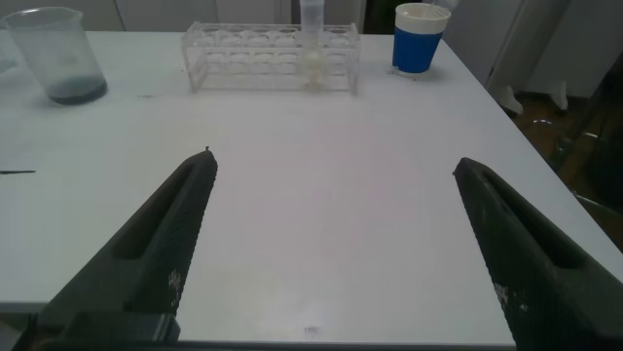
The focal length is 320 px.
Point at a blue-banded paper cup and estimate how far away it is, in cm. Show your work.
Position in the image: (421, 19)
Edges: (394, 38), (438, 41)
Size in the image = √((438 - 394)² + (41 - 38)²) = 44 px
Real size ≈ 6.2 cm
Depth = focal length · real size / size in the image = 320 · 6.2 / 44 = 45.1 cm
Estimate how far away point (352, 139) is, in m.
0.373
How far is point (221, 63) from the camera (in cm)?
47.2
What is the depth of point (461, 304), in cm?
22.8
